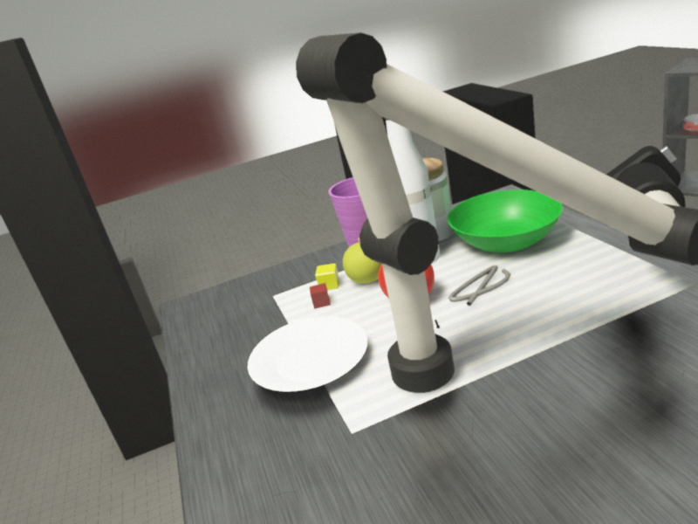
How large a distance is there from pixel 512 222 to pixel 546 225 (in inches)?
4.70

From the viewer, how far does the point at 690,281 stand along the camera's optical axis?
687mm

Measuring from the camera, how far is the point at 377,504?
49.7 centimetres

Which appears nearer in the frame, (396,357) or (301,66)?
(301,66)

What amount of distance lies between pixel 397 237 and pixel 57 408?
2283mm

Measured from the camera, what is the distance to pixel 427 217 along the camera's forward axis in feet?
2.699

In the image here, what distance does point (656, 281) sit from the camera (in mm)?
700

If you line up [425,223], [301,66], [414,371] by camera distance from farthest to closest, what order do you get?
[414,371] → [425,223] → [301,66]

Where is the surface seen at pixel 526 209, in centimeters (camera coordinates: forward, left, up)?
(89.8, -27.2, 8.1)

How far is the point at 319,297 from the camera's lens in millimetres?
801

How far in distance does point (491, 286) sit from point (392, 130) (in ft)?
0.797

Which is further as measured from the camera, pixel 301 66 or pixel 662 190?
pixel 662 190

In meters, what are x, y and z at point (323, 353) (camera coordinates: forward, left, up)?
(0.703, 0.031, -0.109)

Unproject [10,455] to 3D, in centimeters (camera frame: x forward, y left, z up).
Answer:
(215.4, 124.4, -70.9)

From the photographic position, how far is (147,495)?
1833 millimetres

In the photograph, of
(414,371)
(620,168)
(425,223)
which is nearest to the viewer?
(425,223)

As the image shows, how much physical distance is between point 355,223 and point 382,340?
0.224 m

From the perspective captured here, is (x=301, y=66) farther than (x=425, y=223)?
No

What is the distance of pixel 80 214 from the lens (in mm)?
1657

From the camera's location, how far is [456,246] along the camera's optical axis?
88.6 centimetres

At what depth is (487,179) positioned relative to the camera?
2.822m

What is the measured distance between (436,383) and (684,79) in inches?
73.73

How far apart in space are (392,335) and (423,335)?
125mm
